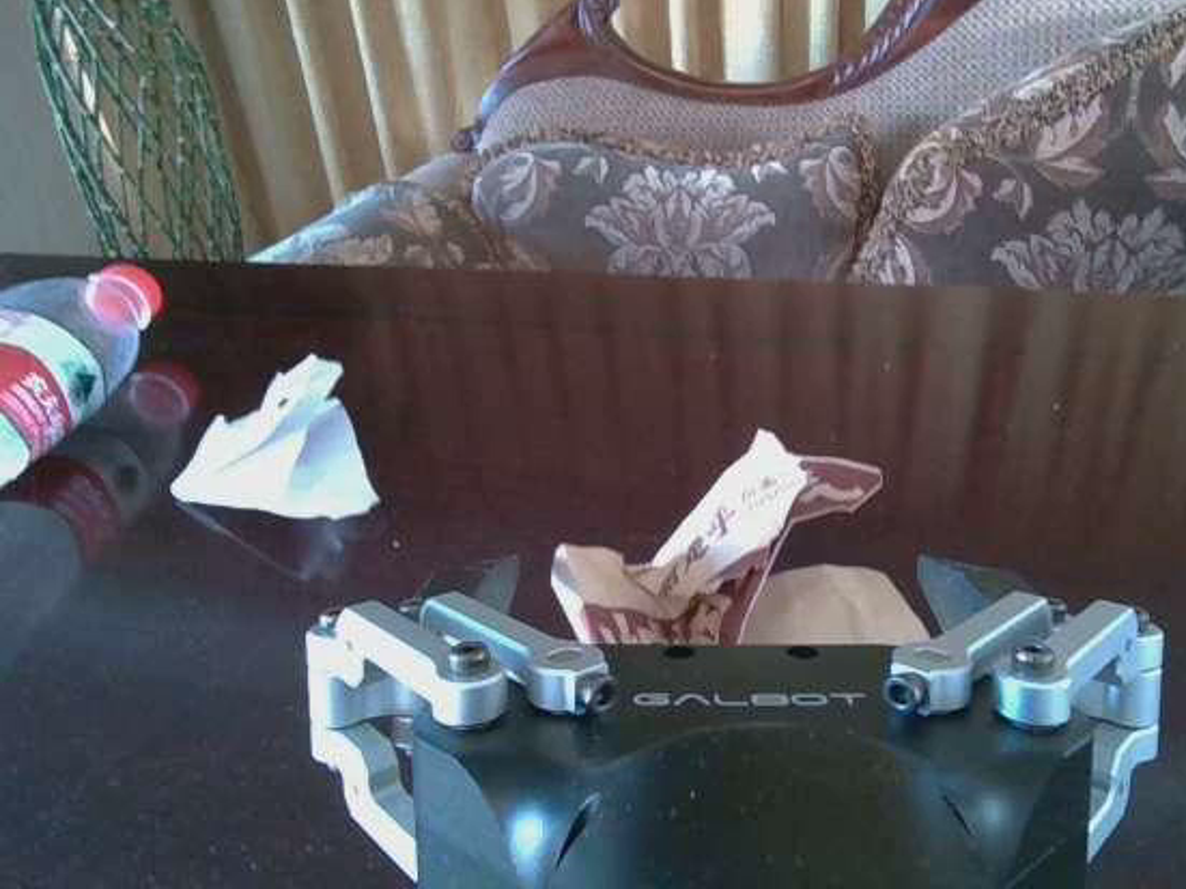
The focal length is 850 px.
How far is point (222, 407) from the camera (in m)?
0.390
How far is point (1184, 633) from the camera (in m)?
0.241
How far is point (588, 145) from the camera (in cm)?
146.3
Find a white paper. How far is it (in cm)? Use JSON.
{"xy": [289, 459], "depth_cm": 31.0}
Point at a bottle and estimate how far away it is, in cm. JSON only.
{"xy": [69, 330], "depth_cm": 36.7}
